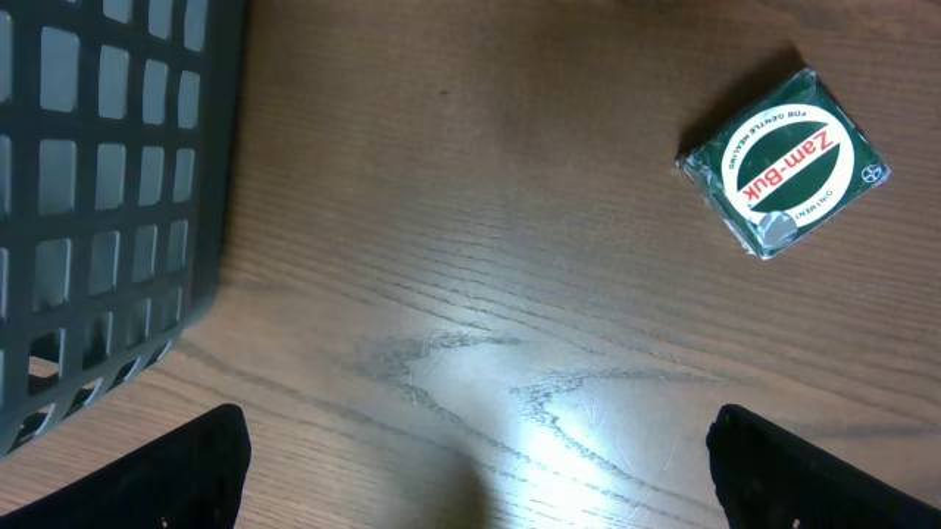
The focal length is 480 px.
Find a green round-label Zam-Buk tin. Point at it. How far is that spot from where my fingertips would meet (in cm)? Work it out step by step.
Where the fingertips would meet: at (468, 434), depth ≈ 9.5 cm
Green round-label Zam-Buk tin: at (788, 163), depth ≈ 21.5 cm
Forward = object depth - fingertip depth = 21.5 - 9.5 = 12.0 cm
Right of the fingertips ≈ 14.4 cm
Down from the fingertips ≈ -8.0 cm
Distance = √(forward² + right² + down²) = √(12.0² + 14.4² + (-8.0)²) = 20.4 cm
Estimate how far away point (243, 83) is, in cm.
27.8
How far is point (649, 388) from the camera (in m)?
0.27
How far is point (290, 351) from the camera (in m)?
0.30
